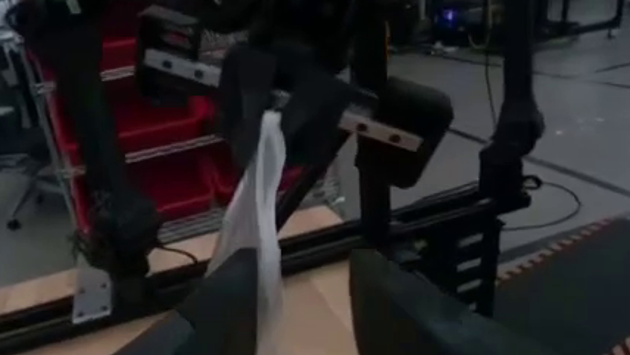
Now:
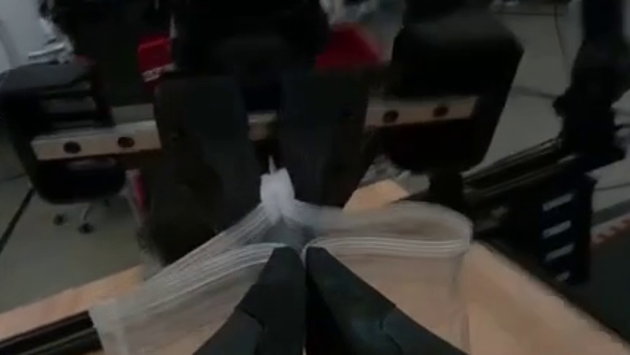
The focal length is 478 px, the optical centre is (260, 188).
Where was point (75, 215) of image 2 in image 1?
[4, 210]
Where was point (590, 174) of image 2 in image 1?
[500, 217]
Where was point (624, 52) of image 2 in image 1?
[534, 114]
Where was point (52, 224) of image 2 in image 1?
out of view
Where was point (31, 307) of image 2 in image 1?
out of view
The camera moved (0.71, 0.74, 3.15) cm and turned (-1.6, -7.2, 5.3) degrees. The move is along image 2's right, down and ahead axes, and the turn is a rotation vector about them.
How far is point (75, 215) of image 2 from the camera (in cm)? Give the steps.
In image 1: (4, 210)
Lens distortion: small
With the camera's turn undone = (4, 210) rotated by (1.6, 7.2, -5.3) degrees = (79, 215)
Disparity in x = 79 - 75 = 4 px, too small to triangulate
Estimated depth ~ 326.9 cm
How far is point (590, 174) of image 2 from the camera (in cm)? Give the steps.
In image 1: (500, 217)
Lens distortion: small
With the camera's turn undone = (500, 217) rotated by (1.6, 7.2, -5.3) degrees = (582, 178)
Disparity in x = 582 - 590 = -8 px, too small to triangulate
Estimated depth ~ 67.6 cm
